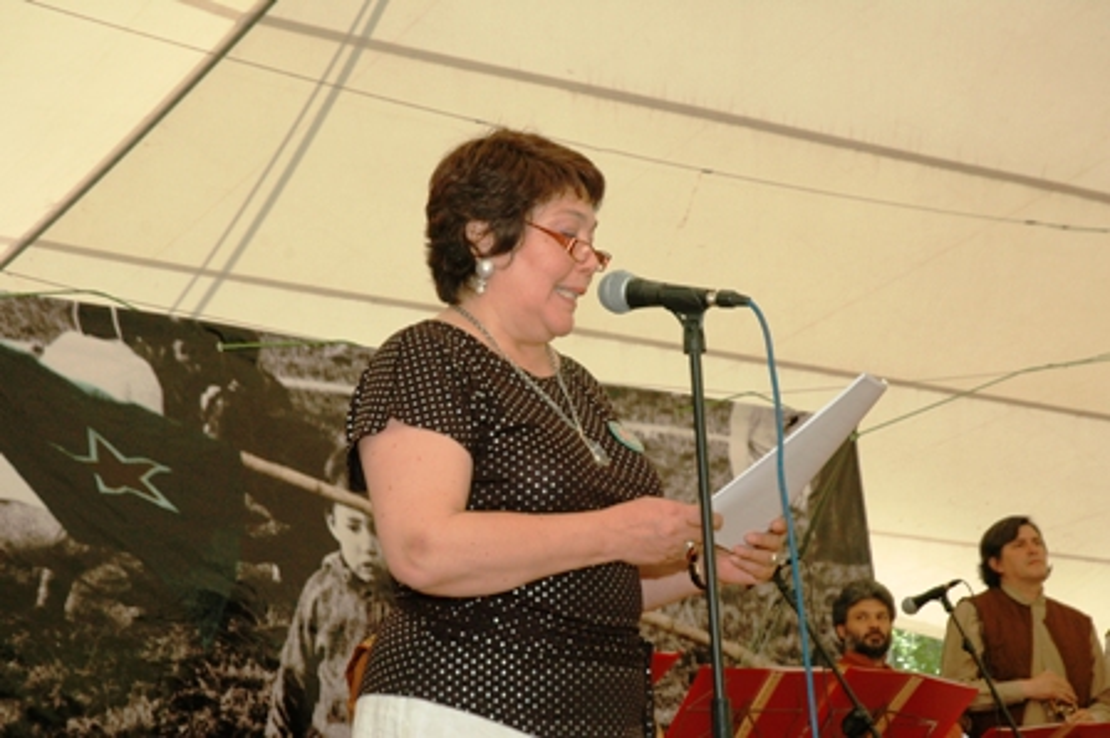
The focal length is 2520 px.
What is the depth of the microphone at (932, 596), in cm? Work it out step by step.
Edges: (901, 605), (963, 581)
Real span parallel to the image plane ≈ 19.8 cm
Span in the image = √((963 - 901)² + (605 - 581)²) = 66 px
Depth = focal length · real span / span in the image = 2520 · 19.8 / 66 = 756.0 cm
